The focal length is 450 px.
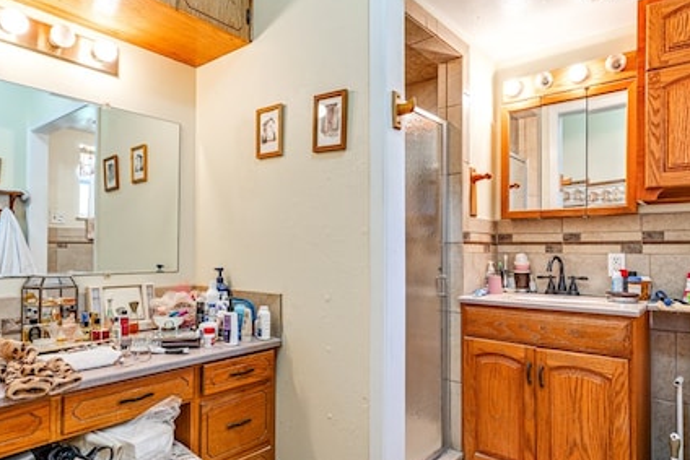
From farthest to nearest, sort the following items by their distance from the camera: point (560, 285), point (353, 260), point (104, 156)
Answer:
1. point (560, 285)
2. point (104, 156)
3. point (353, 260)

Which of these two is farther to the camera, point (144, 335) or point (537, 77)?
point (537, 77)

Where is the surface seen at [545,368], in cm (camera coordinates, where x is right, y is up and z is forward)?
(95, -65, 210)

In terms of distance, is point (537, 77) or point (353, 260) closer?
point (353, 260)

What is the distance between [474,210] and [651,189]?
2.78 ft

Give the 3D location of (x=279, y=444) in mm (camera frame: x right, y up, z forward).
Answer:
(-289, -944, 1946)

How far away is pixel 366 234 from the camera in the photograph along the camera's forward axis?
1.70 meters

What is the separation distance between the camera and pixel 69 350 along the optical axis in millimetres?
1665

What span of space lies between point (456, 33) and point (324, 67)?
105 cm

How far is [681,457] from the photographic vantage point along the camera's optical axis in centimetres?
207

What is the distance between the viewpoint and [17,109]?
1.84 m

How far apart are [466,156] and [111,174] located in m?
1.84

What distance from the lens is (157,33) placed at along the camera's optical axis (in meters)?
2.10

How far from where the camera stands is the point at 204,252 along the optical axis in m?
2.36

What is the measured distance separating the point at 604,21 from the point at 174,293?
2.63 meters

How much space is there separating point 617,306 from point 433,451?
3.87 feet

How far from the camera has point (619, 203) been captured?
2405mm

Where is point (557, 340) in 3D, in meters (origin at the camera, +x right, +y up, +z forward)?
(0.99, -0.52, 2.08)

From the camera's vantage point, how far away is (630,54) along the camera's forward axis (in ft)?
7.89

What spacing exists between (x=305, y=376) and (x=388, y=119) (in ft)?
3.57

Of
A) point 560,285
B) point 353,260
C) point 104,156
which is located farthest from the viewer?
point 560,285

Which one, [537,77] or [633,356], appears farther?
[537,77]

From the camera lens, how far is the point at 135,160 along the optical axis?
2.23 m
